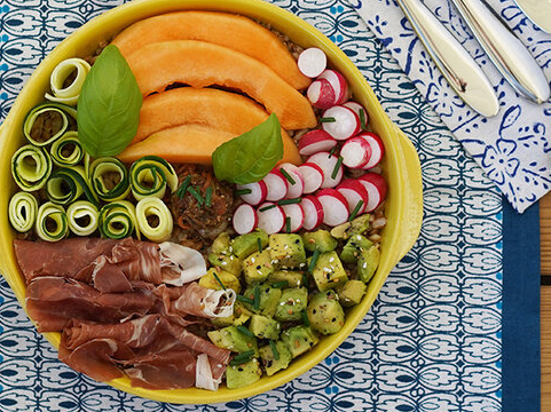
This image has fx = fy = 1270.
Question: Checking: how far is the yellow ceramic bowl from my camera right now, in m? Round it.
Answer: 0.66 m.

Question: I want to know how far the cantaloupe slice at column 219, row 36 is from the camera. I need it in m. Round it.
Answer: The cantaloupe slice at column 219, row 36 sits about 0.65 m away.

Question: How far is point column 233, row 77 from where the picture was taken, in m? Round it.
Answer: Somewhere near 0.64 m.

Question: the depth at point column 338, row 112, in m? Round it.
Answer: 0.66 m or so.

Question: Depth of point column 210, row 64 from the viewer, in m? Round it.
Answer: Looks like 0.64 m.

Question: How far away from the viewer does point column 63, row 66 sit, in m? Round it.
Answer: Roughly 0.64 m.

Question: Not the pixel distance, the real one: how far is point column 210, row 64 from the yellow ceramic bowl at column 86, row 44, in m? Round it.
Answer: That's roughly 0.07 m.

